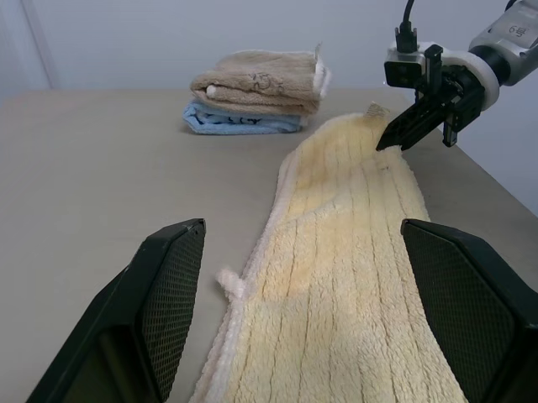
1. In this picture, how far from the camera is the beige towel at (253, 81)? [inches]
14.3 in or so.
